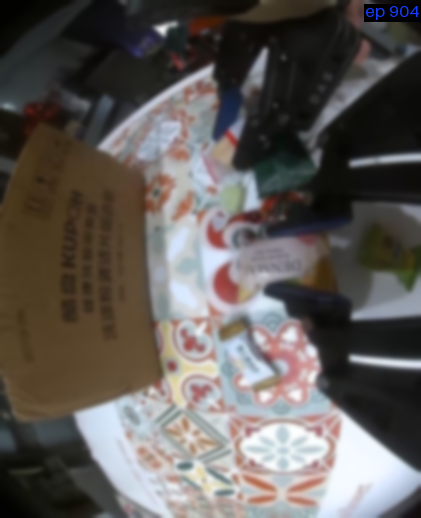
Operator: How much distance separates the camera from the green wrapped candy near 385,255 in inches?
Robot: 3.7 inches
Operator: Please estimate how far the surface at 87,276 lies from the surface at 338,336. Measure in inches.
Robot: 6.2 inches
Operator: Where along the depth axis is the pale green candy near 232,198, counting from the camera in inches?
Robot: 5.9 inches
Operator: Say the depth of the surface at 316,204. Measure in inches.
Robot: 2.9 inches
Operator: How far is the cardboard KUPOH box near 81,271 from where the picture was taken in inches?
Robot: 4.8 inches
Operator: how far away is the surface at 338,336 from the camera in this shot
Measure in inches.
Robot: 2.3 inches
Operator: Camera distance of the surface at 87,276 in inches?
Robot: 4.9 inches
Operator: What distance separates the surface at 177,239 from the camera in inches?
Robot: 7.1 inches
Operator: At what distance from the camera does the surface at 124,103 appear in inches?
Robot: 79.5 inches
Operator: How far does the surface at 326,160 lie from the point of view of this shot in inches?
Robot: 2.6 inches
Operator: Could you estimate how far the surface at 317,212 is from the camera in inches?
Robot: 3.0 inches
